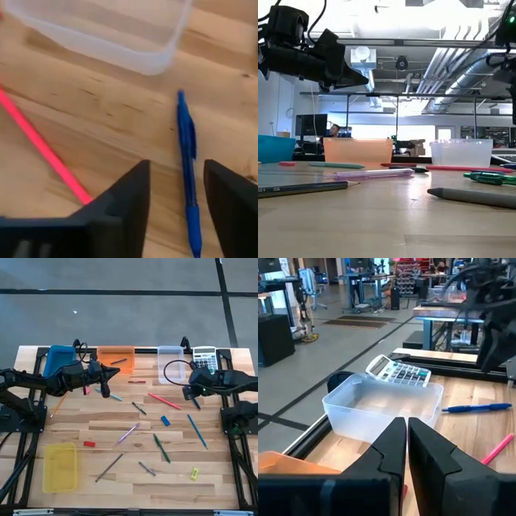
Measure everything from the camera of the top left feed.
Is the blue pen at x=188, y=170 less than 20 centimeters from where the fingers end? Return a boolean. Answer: true
